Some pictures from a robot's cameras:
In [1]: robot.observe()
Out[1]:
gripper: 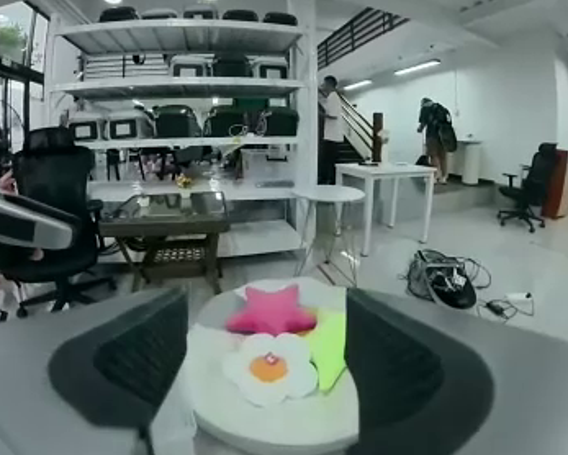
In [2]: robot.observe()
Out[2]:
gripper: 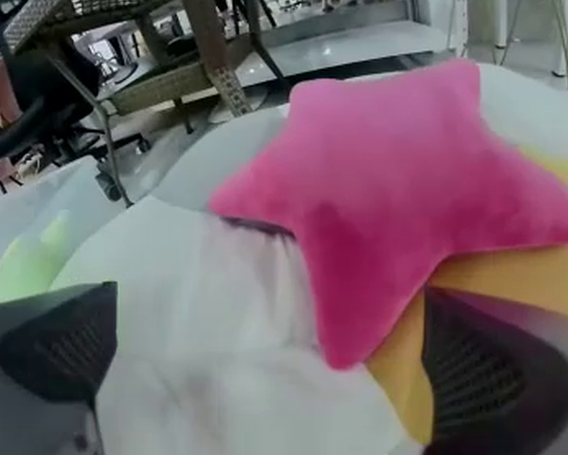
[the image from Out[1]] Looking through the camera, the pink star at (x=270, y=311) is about 3.7 ft away.
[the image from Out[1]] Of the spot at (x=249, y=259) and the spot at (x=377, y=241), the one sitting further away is the spot at (x=377, y=241).
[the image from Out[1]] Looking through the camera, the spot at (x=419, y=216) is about 10.7 ft away.
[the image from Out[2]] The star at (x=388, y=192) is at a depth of 0.6 ft.
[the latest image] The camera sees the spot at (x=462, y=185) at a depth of 0.5 ft.
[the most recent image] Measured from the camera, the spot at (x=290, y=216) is 0.8 ft away.
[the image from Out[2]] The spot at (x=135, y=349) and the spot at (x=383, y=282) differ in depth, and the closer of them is the spot at (x=383, y=282).
